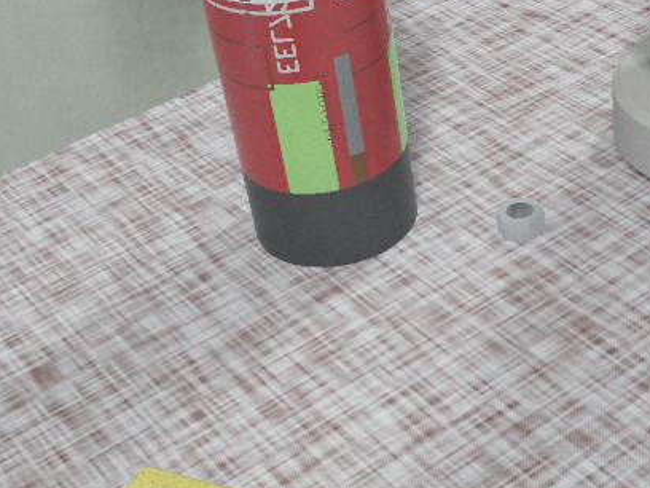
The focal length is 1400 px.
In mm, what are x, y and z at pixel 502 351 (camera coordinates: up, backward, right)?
(-43, -561, 72)

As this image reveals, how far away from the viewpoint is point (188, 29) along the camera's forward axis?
112.6 cm

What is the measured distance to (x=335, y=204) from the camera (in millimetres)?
606

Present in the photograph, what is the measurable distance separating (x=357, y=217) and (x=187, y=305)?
8.4 cm

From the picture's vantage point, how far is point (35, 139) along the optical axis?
1.093 meters

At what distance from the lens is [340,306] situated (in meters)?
0.601

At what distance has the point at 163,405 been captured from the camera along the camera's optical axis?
0.568 meters

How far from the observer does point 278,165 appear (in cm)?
59.8

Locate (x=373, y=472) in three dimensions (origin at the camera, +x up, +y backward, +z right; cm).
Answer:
(-8.5, -51.9, 1.8)

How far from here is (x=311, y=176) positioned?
597 mm

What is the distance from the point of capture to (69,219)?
2.260ft
